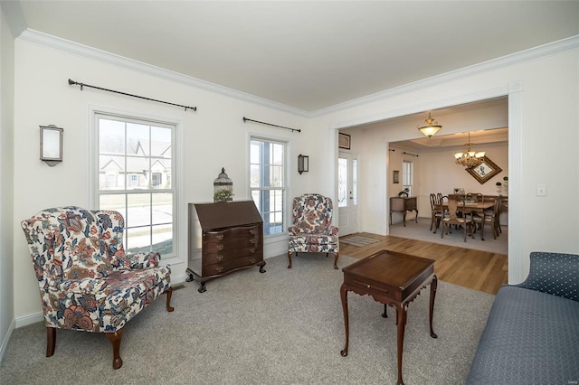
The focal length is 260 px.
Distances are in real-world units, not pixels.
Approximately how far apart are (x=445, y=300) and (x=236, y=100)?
3802 millimetres

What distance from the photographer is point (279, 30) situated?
2.34 meters

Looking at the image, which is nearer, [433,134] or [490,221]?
[433,134]

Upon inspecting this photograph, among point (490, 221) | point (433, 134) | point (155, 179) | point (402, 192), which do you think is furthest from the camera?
point (402, 192)

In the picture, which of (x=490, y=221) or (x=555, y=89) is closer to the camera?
(x=555, y=89)

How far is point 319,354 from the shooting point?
1.94 meters

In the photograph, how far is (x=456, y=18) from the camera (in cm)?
218

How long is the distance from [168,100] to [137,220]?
5.10 ft

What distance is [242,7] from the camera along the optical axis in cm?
204

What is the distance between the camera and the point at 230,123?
3.87 metres

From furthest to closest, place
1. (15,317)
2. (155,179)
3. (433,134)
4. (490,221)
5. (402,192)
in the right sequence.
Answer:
(402,192) > (490,221) > (433,134) > (155,179) > (15,317)

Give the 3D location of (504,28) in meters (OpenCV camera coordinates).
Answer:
(1.95, -1.49, 2.32)

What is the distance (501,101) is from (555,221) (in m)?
2.40

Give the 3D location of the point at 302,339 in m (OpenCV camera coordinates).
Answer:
(0.11, 1.23, 2.13)

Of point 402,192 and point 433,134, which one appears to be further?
point 402,192

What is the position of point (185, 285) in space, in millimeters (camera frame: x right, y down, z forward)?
(-1337, 1187, 3271)

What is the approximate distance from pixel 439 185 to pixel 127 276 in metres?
9.74

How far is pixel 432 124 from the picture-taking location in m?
4.49

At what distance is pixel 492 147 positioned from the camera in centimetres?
816

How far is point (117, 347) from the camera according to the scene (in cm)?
183

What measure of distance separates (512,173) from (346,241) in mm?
3277

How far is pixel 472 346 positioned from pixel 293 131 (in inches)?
153

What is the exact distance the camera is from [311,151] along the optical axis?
5016 mm
